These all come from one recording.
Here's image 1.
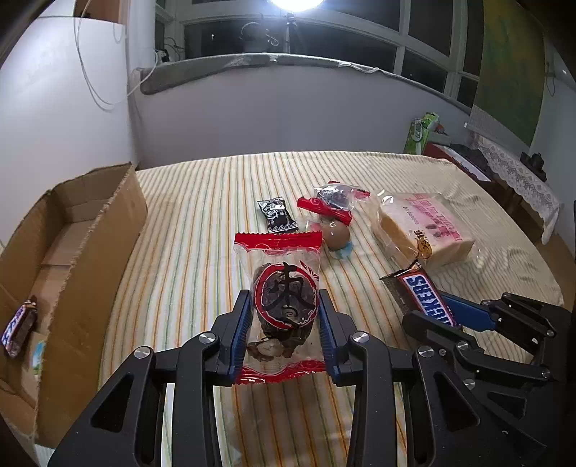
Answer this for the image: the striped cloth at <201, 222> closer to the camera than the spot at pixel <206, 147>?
Yes
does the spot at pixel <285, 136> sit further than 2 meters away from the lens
No
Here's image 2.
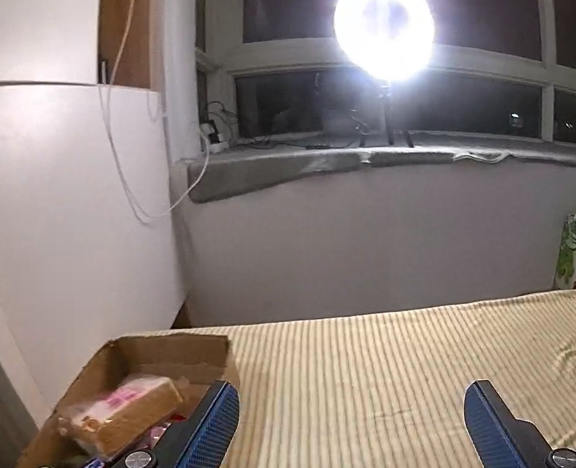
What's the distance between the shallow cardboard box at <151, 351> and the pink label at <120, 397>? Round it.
0.11 meters
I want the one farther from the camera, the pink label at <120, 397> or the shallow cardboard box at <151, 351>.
The shallow cardboard box
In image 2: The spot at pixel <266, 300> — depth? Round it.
0.96 meters
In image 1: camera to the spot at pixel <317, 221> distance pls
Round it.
0.21 meters
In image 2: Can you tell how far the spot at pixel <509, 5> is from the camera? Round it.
1.34 meters
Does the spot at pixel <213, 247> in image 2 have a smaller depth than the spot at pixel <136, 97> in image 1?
No
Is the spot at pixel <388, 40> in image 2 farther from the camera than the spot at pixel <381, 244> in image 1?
Yes
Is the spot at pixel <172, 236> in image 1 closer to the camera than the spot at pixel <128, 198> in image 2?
Yes
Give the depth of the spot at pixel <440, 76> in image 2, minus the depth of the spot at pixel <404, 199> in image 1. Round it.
1.29 meters
